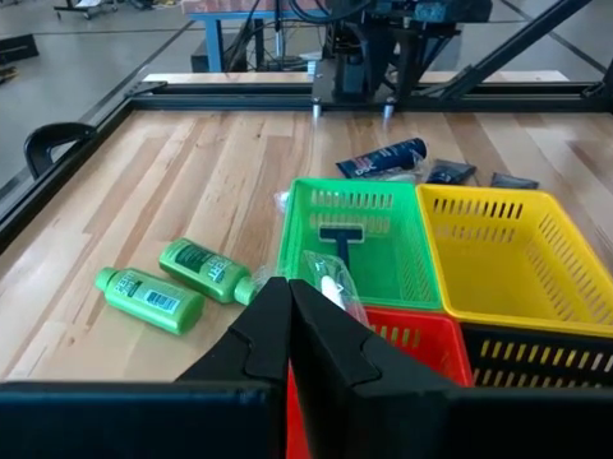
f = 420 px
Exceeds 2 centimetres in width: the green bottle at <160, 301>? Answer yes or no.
yes
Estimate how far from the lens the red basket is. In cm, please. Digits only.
26.4
